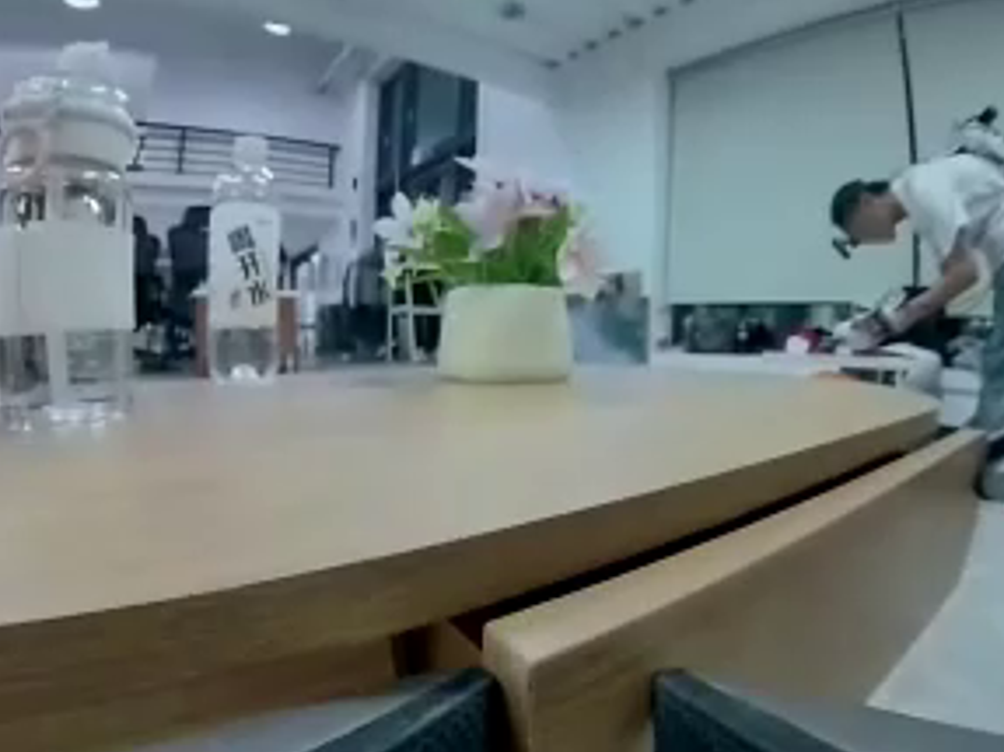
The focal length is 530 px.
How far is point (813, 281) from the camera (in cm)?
311.5
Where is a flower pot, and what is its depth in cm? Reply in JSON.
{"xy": [502, 334], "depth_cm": 38.7}
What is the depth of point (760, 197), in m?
3.280
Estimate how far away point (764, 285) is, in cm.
334.6
